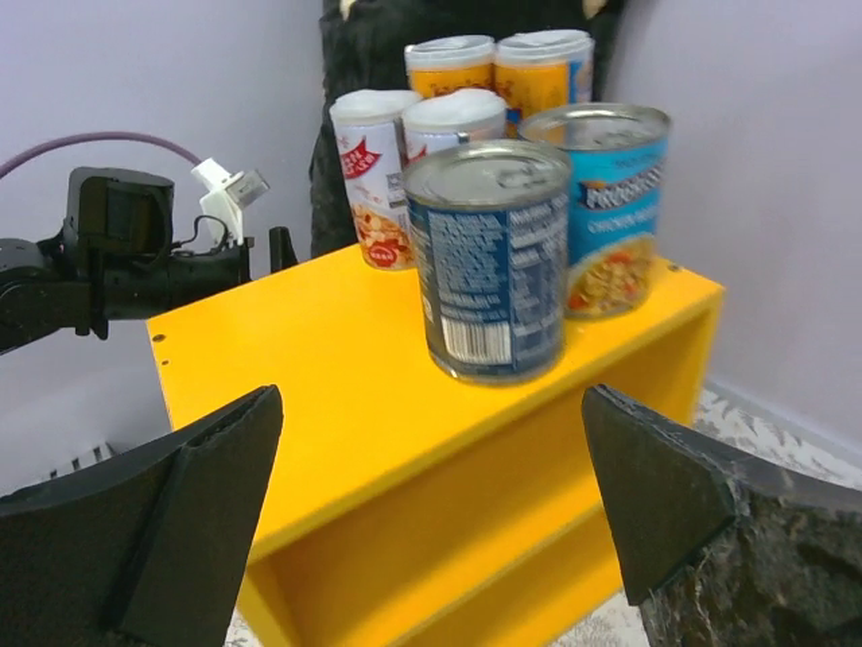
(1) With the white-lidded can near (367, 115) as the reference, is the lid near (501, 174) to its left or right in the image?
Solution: Right.
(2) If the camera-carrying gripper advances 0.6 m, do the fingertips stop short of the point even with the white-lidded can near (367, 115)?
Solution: No.
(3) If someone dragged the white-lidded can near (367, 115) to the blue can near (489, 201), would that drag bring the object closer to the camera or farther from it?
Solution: Closer.
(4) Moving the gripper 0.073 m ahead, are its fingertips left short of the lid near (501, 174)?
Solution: Yes.
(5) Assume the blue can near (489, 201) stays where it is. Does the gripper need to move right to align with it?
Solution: Yes.
